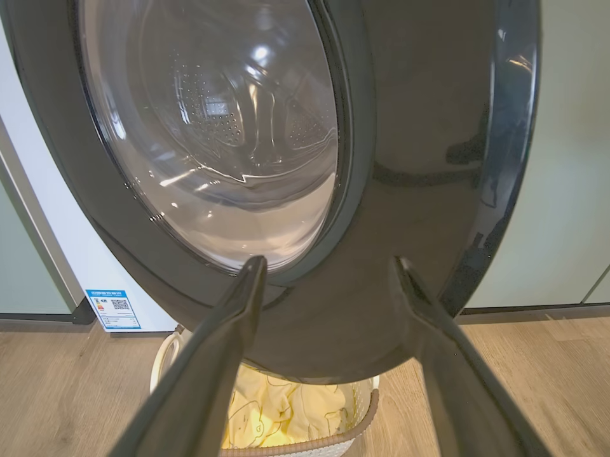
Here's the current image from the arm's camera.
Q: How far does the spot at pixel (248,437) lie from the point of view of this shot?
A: 0.448 meters.
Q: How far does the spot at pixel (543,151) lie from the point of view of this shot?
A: 0.426 meters.
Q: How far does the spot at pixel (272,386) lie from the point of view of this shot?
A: 0.505 meters.
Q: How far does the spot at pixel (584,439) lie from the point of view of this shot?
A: 0.500 meters.
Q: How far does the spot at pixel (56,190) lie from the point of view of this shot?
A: 0.446 meters.
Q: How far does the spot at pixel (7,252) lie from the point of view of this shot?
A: 0.509 meters.
